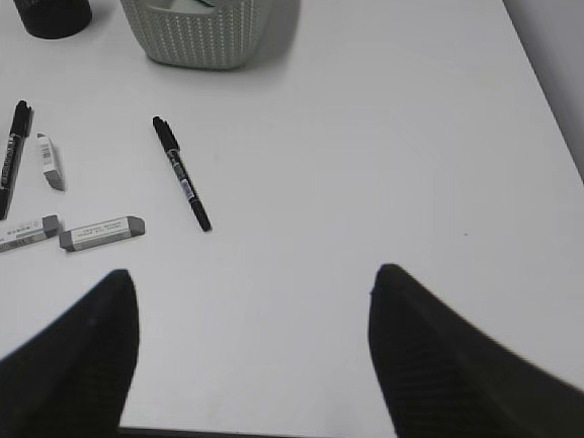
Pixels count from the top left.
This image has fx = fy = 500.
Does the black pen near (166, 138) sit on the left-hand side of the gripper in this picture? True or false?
true
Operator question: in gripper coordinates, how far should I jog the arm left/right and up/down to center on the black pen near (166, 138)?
left: 8 centimetres, down: 6 centimetres
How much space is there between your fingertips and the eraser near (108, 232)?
30 centimetres
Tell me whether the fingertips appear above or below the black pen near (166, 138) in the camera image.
below
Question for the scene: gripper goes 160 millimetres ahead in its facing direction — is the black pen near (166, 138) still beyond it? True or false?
true
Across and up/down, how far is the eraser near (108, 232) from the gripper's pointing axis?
left: 11 centimetres, down: 11 centimetres
